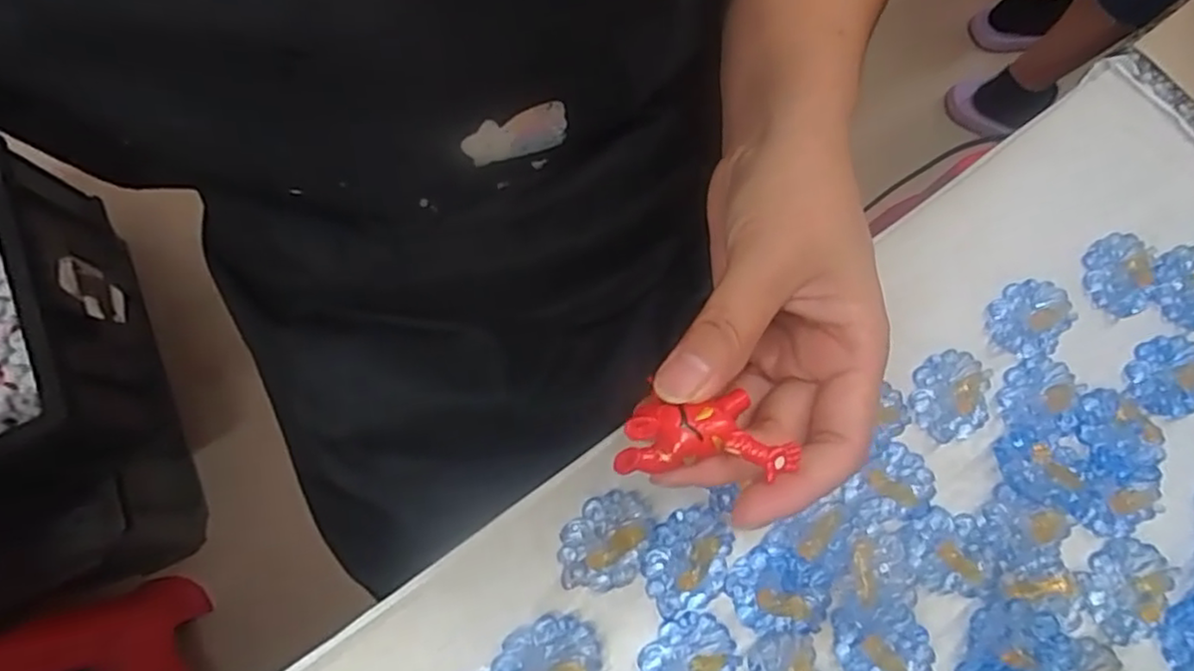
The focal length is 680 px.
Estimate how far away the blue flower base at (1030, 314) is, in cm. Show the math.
Endpoints: (985, 317), (1076, 317)
True span ≈ 3.8 cm
Apparent span = 1076 - 985 = 91 px
Depth = focal length × true span / apparent span = 680 × 3.8 / 91 = 28.4 cm
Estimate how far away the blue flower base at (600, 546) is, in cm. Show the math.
Endpoints: (607, 491), (607, 591)
True span ≈ 3.6 cm
Apparent span = 591 - 491 = 100 px
Depth = focal length × true span / apparent span = 680 × 3.6 / 100 = 24.5 cm
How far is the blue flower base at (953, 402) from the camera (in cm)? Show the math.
Endpoints: (948, 349), (948, 442)
True span ≈ 3.8 cm
Apparent span = 442 - 349 = 93 px
Depth = focal length × true span / apparent span = 680 × 3.8 / 93 = 27.8 cm
